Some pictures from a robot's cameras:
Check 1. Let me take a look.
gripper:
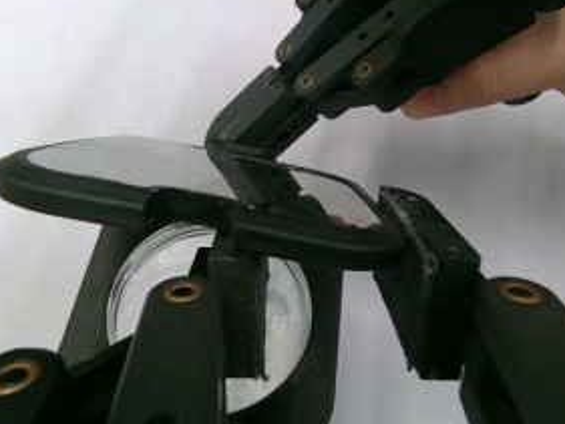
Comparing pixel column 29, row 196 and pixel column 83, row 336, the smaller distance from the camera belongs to pixel column 29, row 196.
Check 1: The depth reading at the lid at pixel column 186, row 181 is 89 mm.
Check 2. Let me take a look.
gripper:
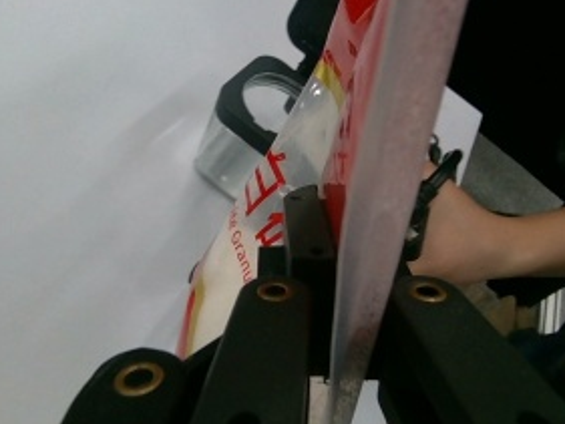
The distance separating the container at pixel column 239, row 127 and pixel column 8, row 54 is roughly 196 mm.
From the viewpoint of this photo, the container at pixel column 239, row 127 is 282 mm away.
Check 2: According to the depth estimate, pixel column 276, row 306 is 73 mm from the camera.
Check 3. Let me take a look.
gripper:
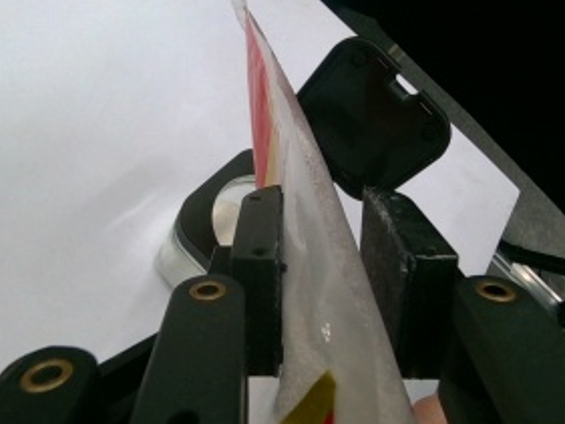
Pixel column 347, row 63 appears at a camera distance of 207 mm.
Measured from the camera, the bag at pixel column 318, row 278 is 86 mm away.
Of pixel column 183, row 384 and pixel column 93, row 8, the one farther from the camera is pixel column 93, row 8.
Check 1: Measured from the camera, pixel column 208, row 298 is 74 mm away.
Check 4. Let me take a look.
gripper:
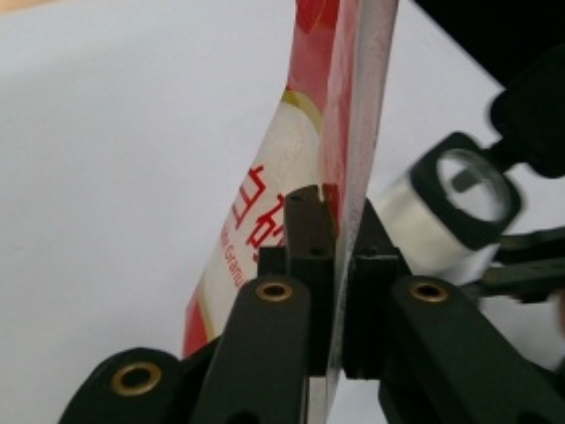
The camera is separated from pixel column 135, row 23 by 354 mm.
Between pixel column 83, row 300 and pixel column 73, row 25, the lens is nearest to pixel column 83, row 300.
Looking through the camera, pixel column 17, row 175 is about 262 mm away.
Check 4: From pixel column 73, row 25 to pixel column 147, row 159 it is 129 mm.
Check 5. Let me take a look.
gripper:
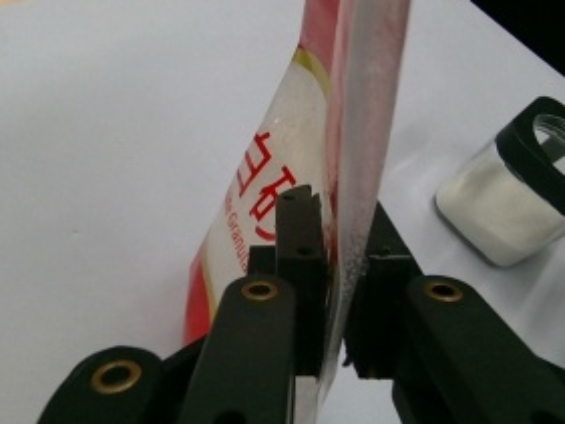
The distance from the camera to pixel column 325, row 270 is 83 mm.
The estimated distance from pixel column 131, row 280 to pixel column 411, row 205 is 193 mm.
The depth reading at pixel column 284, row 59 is 343 mm.
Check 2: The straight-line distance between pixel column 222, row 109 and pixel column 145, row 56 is 143 mm.
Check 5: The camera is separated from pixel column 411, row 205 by 307 mm.
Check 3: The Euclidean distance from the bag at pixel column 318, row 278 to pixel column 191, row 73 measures 298 mm.
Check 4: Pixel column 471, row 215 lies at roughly 277 mm from the camera.
